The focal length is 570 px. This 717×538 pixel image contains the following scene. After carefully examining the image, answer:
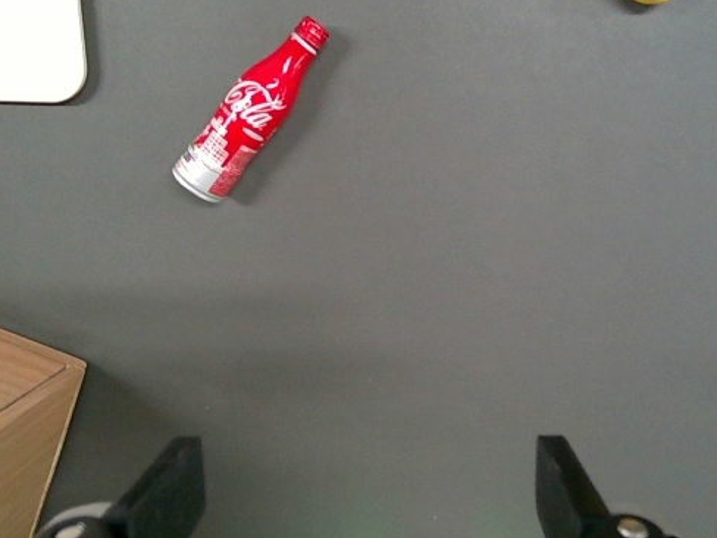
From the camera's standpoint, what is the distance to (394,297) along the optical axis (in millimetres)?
579

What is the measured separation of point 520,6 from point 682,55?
15.8cm

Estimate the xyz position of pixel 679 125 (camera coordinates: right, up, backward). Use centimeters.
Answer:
(30.6, 13.7, -51.3)

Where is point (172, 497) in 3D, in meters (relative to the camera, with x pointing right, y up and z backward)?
(-0.040, -0.050, -0.128)

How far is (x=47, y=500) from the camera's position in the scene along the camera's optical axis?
26.51 inches

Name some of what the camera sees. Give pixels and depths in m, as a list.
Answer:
- tray (0, 0): 0.537 m

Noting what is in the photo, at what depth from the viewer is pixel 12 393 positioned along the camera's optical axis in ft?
1.746

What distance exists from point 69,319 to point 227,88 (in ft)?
0.968

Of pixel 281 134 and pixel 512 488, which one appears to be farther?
pixel 512 488

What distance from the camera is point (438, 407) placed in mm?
606

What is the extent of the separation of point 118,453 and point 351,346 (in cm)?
29.2

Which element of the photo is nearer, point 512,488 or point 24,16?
point 24,16

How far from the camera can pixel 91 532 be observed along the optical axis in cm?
10.3

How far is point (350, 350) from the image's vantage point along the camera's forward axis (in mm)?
598

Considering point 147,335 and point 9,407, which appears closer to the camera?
point 9,407

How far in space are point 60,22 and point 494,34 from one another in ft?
1.322

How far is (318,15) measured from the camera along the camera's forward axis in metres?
0.518

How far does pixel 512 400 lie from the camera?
23.52 inches
